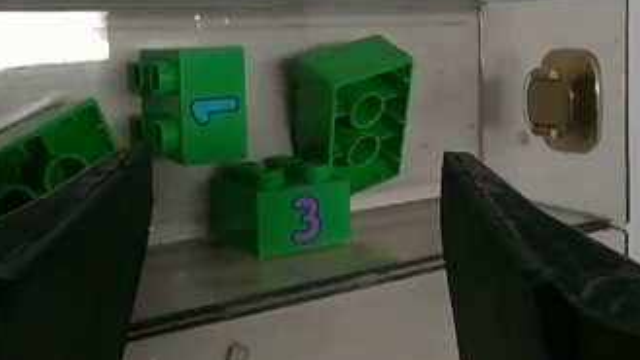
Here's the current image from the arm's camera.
Input: Suppose the green lego @ (20, 162) and the small green studded plastic brick @ (281, 205) swapped spots. In the image, which side of the small green studded plastic brick @ (281, 205) would the green lego @ (20, 162) then be on: left or right?
Output: right
Input: Would the green lego @ (20, 162) appear on the left or right if this photo were shown mirrored?
Output: right
